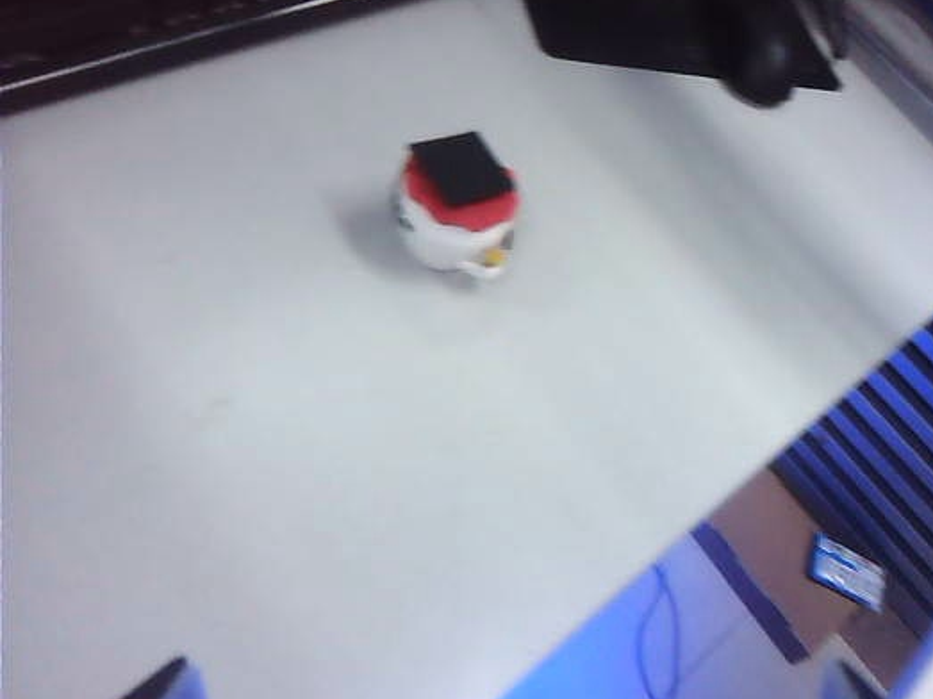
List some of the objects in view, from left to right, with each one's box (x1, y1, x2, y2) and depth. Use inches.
red and white figurine: [392, 132, 519, 280]; 13.3 in
black mouse pad: [410, 132, 512, 209]; 13.6 in

